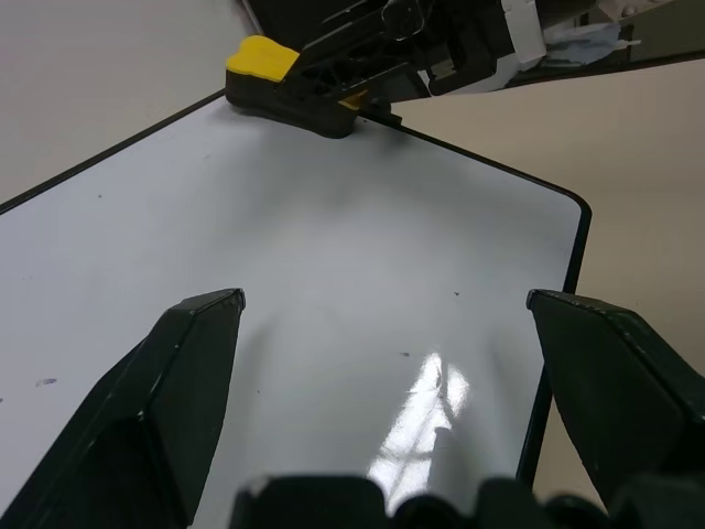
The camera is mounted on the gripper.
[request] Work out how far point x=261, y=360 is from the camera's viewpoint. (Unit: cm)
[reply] 12.4 centimeters
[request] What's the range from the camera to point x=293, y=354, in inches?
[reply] 5.0 inches
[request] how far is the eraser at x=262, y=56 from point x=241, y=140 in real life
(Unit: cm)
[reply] 4.2 centimeters
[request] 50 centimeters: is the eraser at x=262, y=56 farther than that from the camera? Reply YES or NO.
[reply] NO
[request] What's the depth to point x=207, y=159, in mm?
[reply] 186 millimeters
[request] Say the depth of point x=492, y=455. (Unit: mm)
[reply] 111 millimeters
